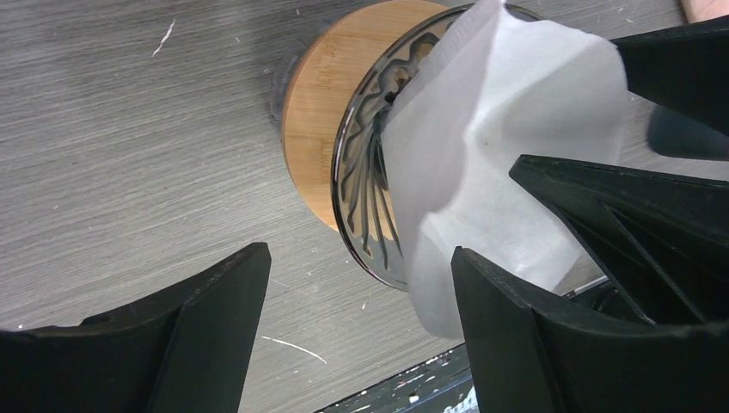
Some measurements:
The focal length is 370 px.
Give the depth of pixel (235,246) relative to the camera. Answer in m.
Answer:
~0.289 m
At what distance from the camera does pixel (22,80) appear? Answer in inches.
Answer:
~8.0 in
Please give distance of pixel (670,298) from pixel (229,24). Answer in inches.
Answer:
~10.2 in
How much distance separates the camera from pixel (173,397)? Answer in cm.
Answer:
~7.6 cm
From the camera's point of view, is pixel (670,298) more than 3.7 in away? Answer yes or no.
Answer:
Yes
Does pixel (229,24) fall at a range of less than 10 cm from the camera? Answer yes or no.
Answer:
No
